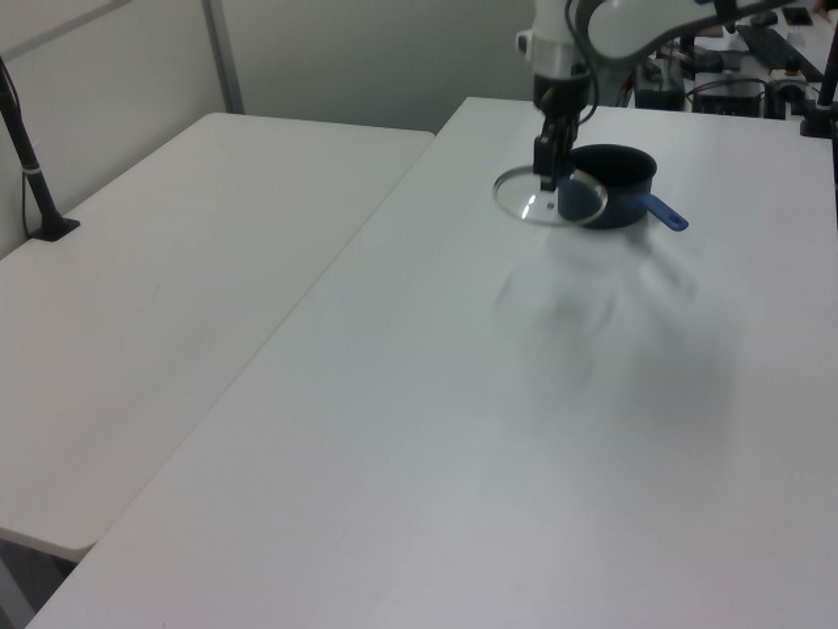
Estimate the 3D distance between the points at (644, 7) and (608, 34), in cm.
4.7
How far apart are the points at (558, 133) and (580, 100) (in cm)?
5.2
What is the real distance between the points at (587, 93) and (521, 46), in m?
0.114
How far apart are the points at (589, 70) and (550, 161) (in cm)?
12.8
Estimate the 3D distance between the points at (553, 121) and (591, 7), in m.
0.208
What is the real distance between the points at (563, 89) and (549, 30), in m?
0.081
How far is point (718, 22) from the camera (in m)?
0.857
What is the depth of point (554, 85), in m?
1.064
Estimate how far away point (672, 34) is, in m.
0.876
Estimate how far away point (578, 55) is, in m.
1.015
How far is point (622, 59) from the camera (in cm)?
90.5
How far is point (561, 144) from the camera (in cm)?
110.9
